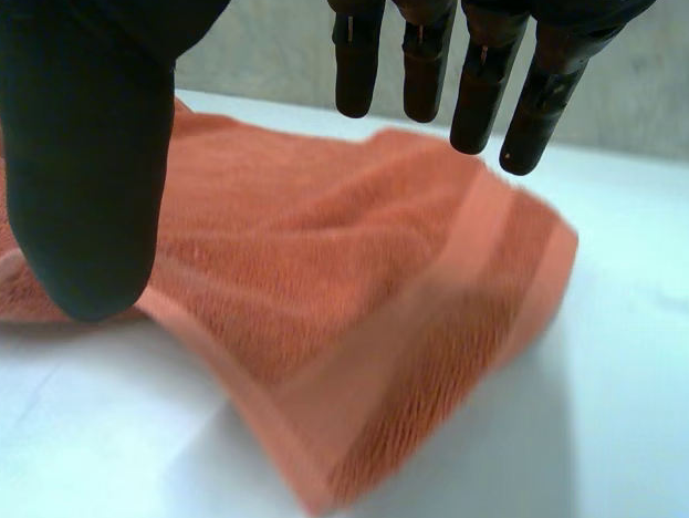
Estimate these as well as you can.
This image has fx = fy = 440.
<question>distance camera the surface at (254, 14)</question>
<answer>I'd estimate 663 mm.</answer>
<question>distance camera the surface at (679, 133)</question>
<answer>I'd estimate 519 mm.</answer>
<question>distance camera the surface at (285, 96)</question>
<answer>I'd estimate 702 mm.</answer>
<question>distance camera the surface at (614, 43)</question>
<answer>I'd estimate 506 mm.</answer>
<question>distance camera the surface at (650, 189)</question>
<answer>I'd estimate 422 mm.</answer>
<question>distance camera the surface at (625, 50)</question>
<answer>I'd estimate 505 mm.</answer>
